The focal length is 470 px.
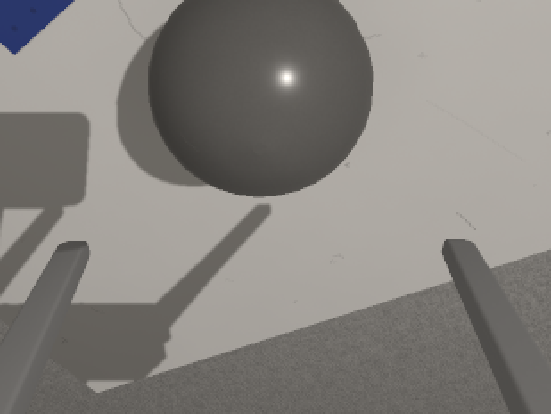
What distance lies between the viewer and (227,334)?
259 mm

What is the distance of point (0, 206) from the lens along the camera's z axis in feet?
0.649

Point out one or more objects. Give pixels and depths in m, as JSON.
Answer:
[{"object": "ball", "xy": [261, 82], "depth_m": 0.099}]

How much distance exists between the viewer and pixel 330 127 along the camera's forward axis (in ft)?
0.357

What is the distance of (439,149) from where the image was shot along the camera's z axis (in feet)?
0.601

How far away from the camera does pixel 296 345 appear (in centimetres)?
140.6
